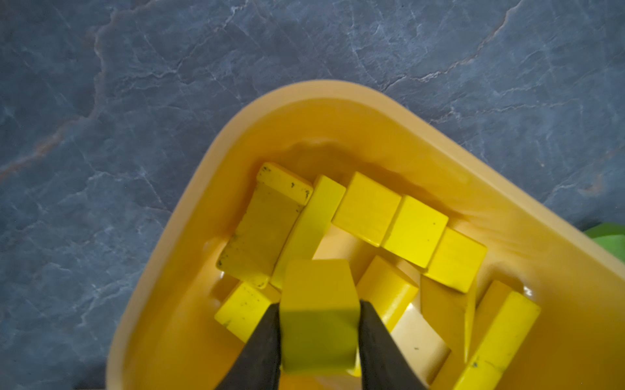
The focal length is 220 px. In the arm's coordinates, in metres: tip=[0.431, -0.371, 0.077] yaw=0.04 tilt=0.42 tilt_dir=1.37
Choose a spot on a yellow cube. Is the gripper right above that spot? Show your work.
Yellow cube: at (320, 305)
Spot straight below the gripper: (315, 316)
Error right in the picture ≈ 0.000 m
Error up in the picture ≈ 0.012 m
Picture right, in the arm's axes = (cos(yaw), sin(yaw)) = (cos(0.04), sin(0.04)) = (0.999, 0.040)
Picture up, in the arm's axes = (-sin(yaw), cos(yaw)) = (-0.040, 0.999)
Move = error right × picture right + error up × picture up = 0.000 × (0.999, 0.040) + 0.012 × (-0.040, 0.999) = (0.000, 0.012) m
Target = tip + move = (0.431, -0.371) + (0.000, 0.012) = (0.431, -0.359) m
Distance to move = √(0.000² + 0.012²) = 0.012 m
Lined up (within 0.02 m)? 0.012 < 0.02, so yes
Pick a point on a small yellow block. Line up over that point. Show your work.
Small yellow block: at (311, 226)
Spot straight below the gripper: (315, 316)
Error right in the picture ≈ 0.000 m
Error up in the picture ≈ 0.032 m
Picture right, in the arm's axes = (cos(yaw), sin(yaw)) = (cos(0.04), sin(0.04)) = (0.999, 0.040)
Picture up, in the arm's axes = (-sin(yaw), cos(yaw)) = (-0.040, 0.999)
Move = error right × picture right + error up × picture up = 0.000 × (0.999, 0.040) + 0.032 × (-0.040, 0.999) = (-0.001, 0.032) m
Target = tip + move = (0.431, -0.371) + (-0.001, 0.032) = (0.430, -0.339) m
Distance to move = √((-0.001)² + 0.032²) = 0.032 m
Lined up already (within 0.02 m)? 0.032 ≥ 0.02, so no
